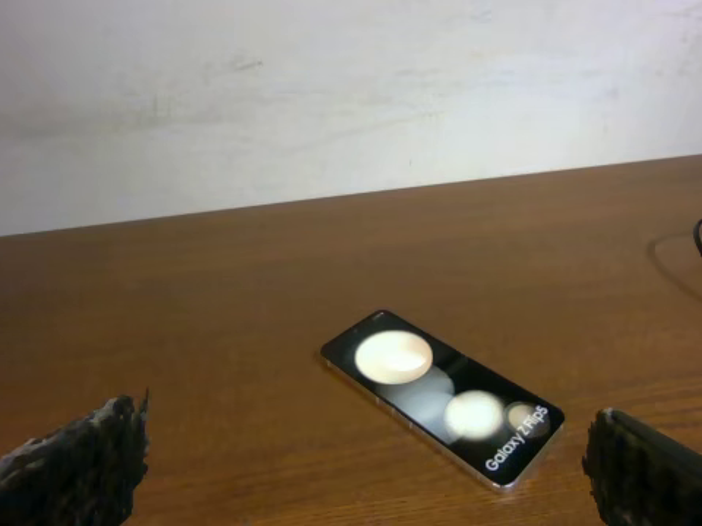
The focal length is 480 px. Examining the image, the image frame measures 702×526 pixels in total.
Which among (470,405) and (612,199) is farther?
(612,199)

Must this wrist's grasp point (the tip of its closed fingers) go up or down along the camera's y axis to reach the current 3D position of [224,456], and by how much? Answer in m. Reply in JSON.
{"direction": "down", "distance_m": 0.086}

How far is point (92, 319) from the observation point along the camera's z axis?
44.2 cm

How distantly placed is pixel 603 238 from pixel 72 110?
0.599 meters

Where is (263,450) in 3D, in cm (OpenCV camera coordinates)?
(-5.4, 11.7, 29.8)

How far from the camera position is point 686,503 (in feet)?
0.221

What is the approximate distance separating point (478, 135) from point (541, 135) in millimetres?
86

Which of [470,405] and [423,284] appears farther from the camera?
[423,284]

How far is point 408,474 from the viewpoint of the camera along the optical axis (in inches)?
10.70

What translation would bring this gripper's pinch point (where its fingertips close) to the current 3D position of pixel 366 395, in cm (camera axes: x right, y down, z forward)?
(0.7, 5.7, 23.2)

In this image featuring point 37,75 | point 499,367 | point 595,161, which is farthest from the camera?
point 595,161

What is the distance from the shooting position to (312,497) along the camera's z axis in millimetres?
266

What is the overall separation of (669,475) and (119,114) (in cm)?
61.4

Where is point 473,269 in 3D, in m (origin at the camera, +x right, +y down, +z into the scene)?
(0.117, 0.006, 0.449)

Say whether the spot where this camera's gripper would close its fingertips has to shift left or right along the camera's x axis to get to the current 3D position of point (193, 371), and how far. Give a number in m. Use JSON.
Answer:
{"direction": "left", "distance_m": 0.123}

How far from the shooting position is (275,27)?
52.6 cm

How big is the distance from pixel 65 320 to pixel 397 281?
12.06 inches

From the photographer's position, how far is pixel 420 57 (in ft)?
1.814

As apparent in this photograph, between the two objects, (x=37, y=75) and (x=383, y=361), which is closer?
(x=383, y=361)

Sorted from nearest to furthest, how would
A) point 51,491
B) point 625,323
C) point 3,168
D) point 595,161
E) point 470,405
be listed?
point 51,491
point 470,405
point 625,323
point 3,168
point 595,161

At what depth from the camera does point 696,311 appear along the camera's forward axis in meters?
0.365

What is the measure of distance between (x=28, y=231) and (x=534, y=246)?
24.07 inches

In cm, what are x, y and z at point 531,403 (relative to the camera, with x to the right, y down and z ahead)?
(11.6, 9.1, 29.8)

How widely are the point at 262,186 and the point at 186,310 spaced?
0.228 m

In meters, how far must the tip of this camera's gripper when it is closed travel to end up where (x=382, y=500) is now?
0.191

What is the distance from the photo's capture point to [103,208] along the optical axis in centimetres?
61.0

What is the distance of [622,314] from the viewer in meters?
0.371
